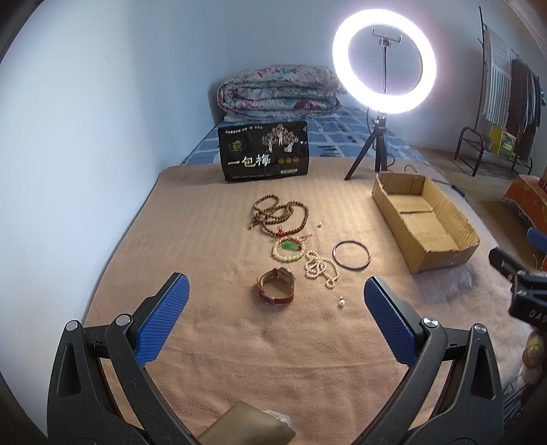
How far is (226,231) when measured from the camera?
0.421 meters

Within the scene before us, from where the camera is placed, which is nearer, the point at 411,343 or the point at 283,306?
the point at 411,343

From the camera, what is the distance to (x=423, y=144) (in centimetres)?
163.0

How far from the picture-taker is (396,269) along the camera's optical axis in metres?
0.318

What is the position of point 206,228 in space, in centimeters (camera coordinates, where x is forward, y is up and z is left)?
(42.8, -2.6, 14.4)

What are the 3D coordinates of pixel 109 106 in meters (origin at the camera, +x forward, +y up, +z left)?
(0.341, 0.267, 0.402)

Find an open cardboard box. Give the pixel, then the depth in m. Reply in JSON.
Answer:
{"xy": [424, 219], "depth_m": 0.401}

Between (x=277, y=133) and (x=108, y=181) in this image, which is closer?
(x=108, y=181)

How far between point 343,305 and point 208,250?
256mm

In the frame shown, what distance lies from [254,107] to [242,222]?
88.9 centimetres

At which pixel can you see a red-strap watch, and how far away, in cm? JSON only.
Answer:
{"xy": [277, 289], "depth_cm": 31.4}

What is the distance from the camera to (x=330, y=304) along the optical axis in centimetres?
28.6

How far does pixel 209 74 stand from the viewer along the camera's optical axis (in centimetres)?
97.8

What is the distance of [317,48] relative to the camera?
3.795ft

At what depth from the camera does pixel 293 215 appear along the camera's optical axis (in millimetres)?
448

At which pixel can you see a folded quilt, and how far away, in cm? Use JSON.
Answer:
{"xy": [280, 91], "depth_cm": 102.7}

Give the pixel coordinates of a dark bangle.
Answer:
(351, 255)

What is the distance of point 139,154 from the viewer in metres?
0.495

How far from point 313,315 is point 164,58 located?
878 mm

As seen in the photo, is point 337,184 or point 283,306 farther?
point 337,184

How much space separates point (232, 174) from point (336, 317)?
42.9 centimetres

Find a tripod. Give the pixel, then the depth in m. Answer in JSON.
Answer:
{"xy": [384, 62], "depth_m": 0.328}

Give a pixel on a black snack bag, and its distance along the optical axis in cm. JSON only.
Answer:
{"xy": [264, 151], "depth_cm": 53.2}
